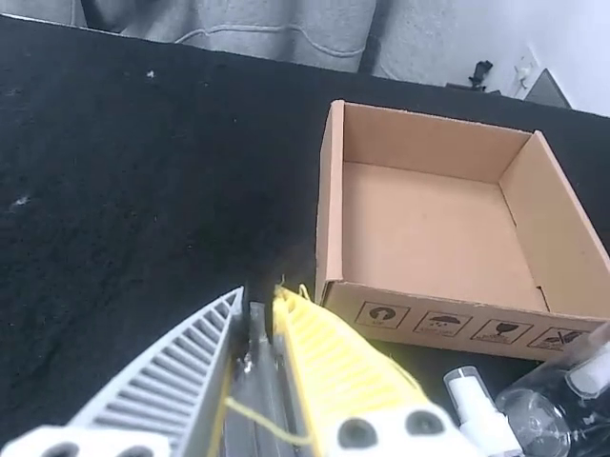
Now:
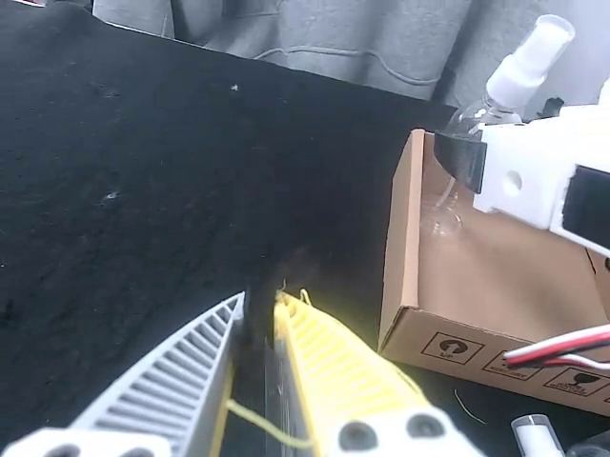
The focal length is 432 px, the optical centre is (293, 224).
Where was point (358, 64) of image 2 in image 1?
[283, 40]
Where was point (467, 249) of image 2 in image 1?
[395, 217]
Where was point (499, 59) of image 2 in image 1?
[419, 25]
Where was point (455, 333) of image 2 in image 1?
[381, 301]
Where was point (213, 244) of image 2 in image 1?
[137, 240]
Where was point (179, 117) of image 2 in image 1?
[91, 110]
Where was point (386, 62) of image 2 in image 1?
[310, 36]
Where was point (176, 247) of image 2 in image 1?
[97, 247]
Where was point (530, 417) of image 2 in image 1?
[460, 370]
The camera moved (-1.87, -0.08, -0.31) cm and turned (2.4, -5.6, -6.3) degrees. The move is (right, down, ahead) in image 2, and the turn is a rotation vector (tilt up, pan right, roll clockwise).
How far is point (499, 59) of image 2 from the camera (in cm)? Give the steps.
Match in image 1: (419, 25)
Lens distortion: small
Without the rotation = (419, 25) rotated by (-2.4, 5.6, 6.3) degrees = (484, 57)
Shift in x = 484 - 499 = -15 px
Pixels from centre = 484 - 293 = 191 px
Depth = (focal length × move right - pixels from centre × move ahead) / shift = (432 × (-1.87) - 191 × (-0.31)) / (-15) = (-807.84 - (-59.21)) / (-15) = -748.63 / (-15) = 49.9 cm
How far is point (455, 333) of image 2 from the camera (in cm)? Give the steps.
Match in image 1: (381, 301)
Lens distortion: small
Without the rotation = (381, 301) rotated by (-2.4, 5.6, 6.3) degrees = (417, 334)
Shift in x = 417 - 455 = -38 px
Pixels from centre = 417 - 293 = 124 px
Depth = (focal length × move right - pixels from centre × move ahead) / shift = (432 × (-1.87) - 124 × (-0.31)) / (-38) = (-807.84 - (-38.44)) / (-38) = -769.4 / (-38) = 20.2 cm
